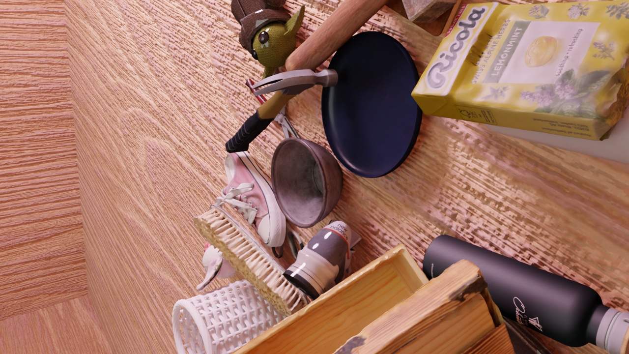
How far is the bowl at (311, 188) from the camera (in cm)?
72.8
